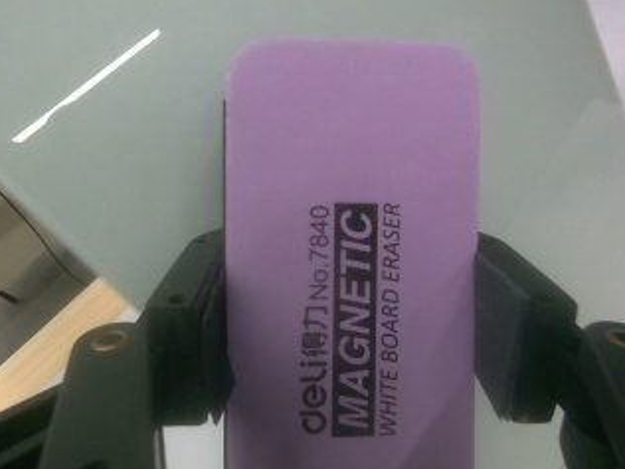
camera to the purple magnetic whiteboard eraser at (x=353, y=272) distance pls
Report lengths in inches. I'd estimate 3.1 inches.
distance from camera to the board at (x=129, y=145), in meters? 0.109 meters.
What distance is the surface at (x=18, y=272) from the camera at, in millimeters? It's roughly 1182 millimeters from the lens.
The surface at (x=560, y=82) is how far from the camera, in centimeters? About 18.2 centimeters from the camera.
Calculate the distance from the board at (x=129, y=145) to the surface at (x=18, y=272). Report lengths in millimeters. 1335 millimeters or so.
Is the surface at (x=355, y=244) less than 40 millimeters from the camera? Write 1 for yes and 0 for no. 0
